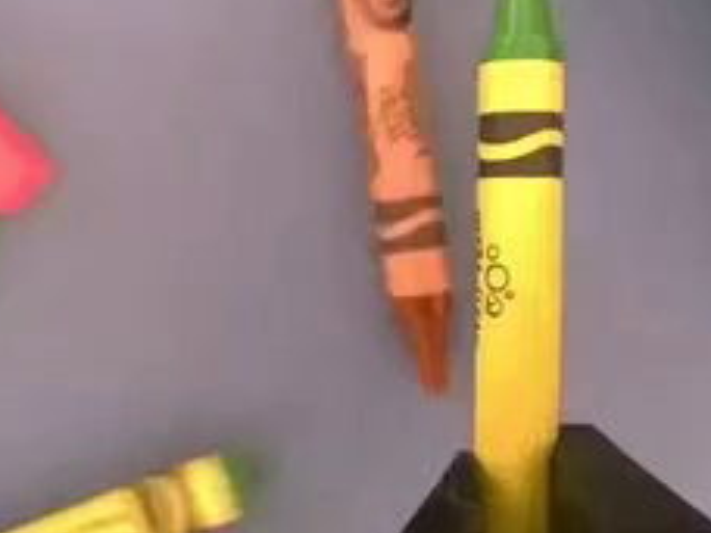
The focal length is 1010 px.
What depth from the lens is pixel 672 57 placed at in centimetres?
13.1

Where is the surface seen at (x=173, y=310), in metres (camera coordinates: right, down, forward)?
(-0.023, 0.006, 0.126)

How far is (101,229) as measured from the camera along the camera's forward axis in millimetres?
125

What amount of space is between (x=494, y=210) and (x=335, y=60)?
0.037 metres

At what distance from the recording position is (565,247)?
13.1cm

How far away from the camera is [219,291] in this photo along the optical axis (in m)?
0.127

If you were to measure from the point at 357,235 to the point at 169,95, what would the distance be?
1.13 inches

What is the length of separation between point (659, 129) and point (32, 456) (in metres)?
0.090

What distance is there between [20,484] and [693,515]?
8.3 centimetres

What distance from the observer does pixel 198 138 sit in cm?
12.5

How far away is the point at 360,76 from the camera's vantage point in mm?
122

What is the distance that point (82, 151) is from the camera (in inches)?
4.88

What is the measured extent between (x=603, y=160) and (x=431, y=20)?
28mm

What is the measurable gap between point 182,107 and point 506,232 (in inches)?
1.86

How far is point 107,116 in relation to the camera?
12.4 cm

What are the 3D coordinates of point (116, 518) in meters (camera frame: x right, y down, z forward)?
(-0.028, 0.030, 0.120)

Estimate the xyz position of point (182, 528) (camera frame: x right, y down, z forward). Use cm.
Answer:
(-2.1, 3.2, 12.1)

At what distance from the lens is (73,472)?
0.126 meters
